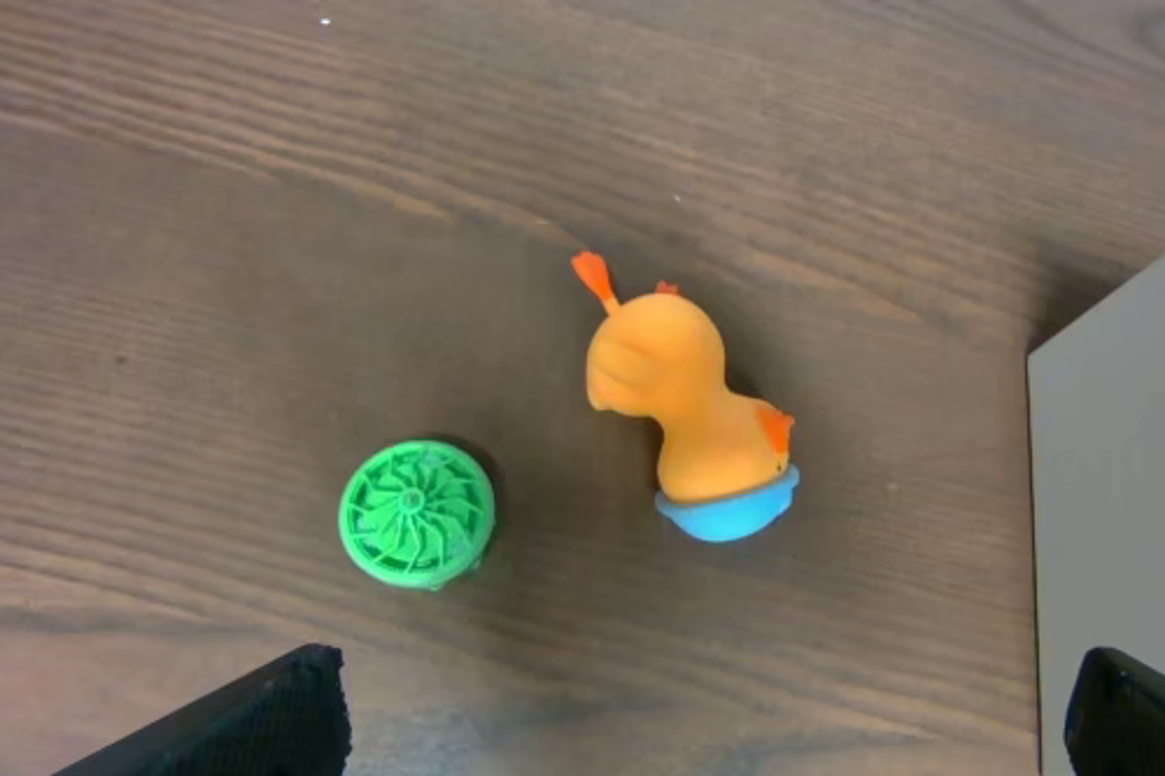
**Question:** If a robot mixed up left and right and fetched what it thought was the right one of the green round toy at pixel 420,497 and the orange duck toy at pixel 725,474 in this image, which would it bring, the orange duck toy at pixel 725,474 or the green round toy at pixel 420,497?
(A) the green round toy
(B) the orange duck toy
**Answer:** A

**Question:** Keeping the green round toy at pixel 420,497 visible while masking the orange duck toy at pixel 725,474, from which side of the image should a card slide in: right or left?
(A) left
(B) right
**Answer:** B

